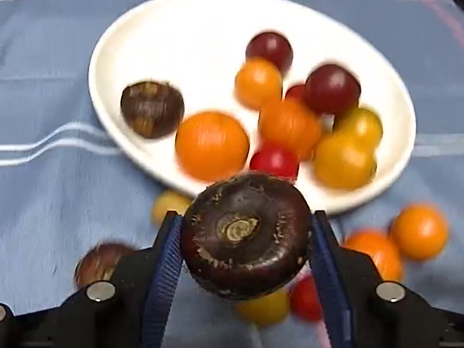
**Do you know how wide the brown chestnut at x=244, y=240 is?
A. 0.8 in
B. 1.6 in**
B.

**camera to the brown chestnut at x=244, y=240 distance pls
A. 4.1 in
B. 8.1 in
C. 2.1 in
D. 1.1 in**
A.

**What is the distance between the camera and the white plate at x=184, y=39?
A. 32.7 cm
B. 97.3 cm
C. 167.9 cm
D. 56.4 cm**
A.

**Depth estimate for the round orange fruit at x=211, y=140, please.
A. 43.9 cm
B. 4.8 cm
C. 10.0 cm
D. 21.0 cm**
D.

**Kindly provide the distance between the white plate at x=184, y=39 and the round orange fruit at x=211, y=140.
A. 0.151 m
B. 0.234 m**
A.

